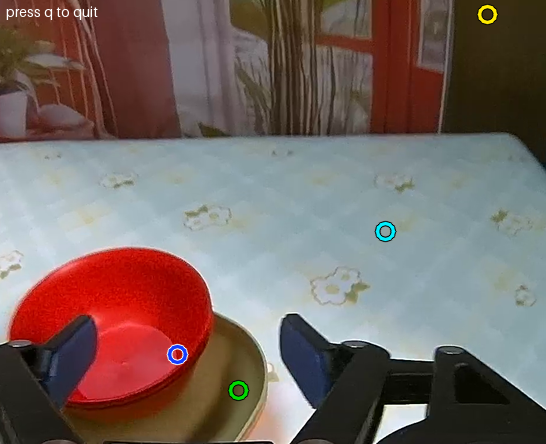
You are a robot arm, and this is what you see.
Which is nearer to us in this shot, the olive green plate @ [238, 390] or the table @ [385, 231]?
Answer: the olive green plate
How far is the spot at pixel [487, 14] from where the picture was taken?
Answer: 51.2 cm
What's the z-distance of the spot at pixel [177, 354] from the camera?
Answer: 25.7 cm
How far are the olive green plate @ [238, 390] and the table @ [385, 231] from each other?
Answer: 22.5 cm
